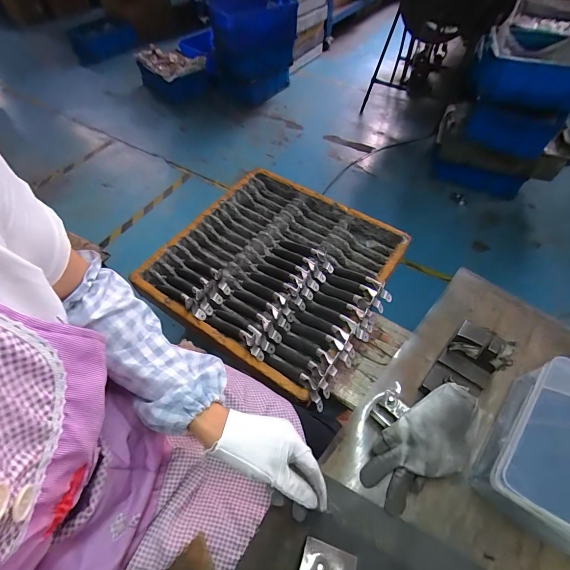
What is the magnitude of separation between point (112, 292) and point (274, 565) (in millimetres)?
347

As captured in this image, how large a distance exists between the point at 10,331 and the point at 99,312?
0.142m

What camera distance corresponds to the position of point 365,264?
91.9 cm

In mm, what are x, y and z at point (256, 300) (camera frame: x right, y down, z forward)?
(-70, 39, 817)

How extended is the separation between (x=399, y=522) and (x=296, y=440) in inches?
5.98

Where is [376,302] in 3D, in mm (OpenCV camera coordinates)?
(218, 41, 776)

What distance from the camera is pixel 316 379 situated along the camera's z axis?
0.684 metres

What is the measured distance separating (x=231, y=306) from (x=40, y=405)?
1.943ft

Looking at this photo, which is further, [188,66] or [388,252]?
[188,66]

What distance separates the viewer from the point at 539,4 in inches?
69.14

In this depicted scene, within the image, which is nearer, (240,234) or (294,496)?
(294,496)

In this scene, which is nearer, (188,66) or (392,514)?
(392,514)

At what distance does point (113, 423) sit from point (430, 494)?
372 mm

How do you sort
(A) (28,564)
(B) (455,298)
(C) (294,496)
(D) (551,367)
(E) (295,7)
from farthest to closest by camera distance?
(E) (295,7)
(B) (455,298)
(D) (551,367)
(C) (294,496)
(A) (28,564)

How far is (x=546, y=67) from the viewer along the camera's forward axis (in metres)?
1.366

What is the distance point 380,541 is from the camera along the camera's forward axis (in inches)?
13.81

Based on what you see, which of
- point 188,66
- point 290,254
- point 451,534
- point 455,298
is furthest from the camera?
point 188,66

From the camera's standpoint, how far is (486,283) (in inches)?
22.31

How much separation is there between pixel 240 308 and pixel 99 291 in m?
0.465

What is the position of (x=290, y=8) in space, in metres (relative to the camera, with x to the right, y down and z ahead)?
(0.030, -1.599, 1.890)

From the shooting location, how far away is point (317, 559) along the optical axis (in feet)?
1.011

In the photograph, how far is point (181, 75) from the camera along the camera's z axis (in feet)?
7.438

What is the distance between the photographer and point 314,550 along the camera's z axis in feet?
1.036
